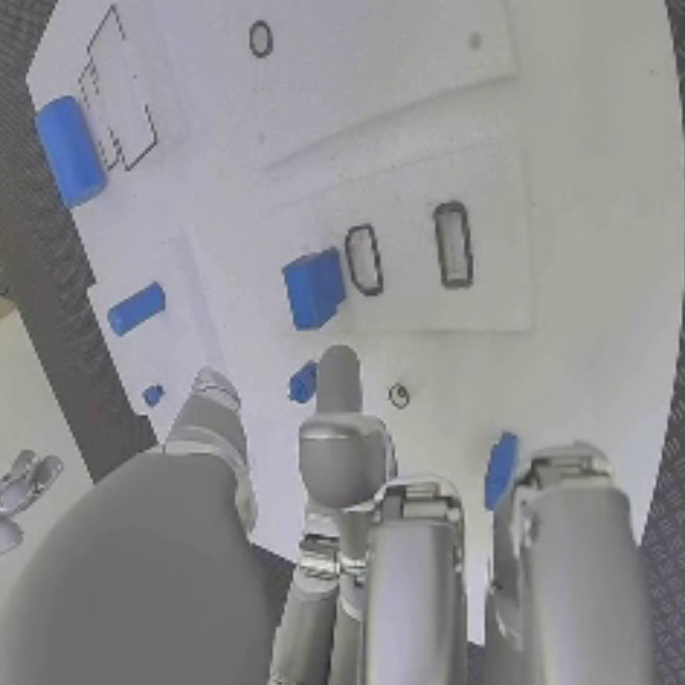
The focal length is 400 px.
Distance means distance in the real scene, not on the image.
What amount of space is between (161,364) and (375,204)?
0.630 ft

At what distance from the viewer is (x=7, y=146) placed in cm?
32.3

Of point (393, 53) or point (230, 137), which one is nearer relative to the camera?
point (393, 53)

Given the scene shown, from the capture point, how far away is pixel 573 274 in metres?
0.125

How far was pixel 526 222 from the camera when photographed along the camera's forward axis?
126mm

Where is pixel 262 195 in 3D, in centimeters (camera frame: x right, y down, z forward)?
(-3.5, -5.6, 18.2)

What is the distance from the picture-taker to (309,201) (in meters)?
0.167

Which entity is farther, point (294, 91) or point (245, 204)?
point (245, 204)

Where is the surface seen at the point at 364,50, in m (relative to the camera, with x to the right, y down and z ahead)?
(0.011, -0.082, 0.131)

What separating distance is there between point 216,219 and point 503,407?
156 millimetres

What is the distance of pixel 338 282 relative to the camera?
0.549ft

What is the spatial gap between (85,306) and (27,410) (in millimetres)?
1193

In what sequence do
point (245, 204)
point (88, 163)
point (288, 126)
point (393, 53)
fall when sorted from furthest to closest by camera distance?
1. point (88, 163)
2. point (245, 204)
3. point (288, 126)
4. point (393, 53)

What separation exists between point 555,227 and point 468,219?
2.9 centimetres

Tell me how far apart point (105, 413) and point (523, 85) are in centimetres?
45.9

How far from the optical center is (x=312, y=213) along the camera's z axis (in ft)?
0.553

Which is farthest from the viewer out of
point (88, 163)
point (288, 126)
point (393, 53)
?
point (88, 163)

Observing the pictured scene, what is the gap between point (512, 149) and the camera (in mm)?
122

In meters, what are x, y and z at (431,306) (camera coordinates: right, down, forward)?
(0.033, -0.012, 0.152)

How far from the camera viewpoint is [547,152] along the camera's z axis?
11.7 centimetres

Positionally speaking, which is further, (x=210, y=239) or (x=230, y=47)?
(x=210, y=239)

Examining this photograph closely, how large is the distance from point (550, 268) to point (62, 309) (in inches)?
17.53

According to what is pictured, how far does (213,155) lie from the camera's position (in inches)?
7.37
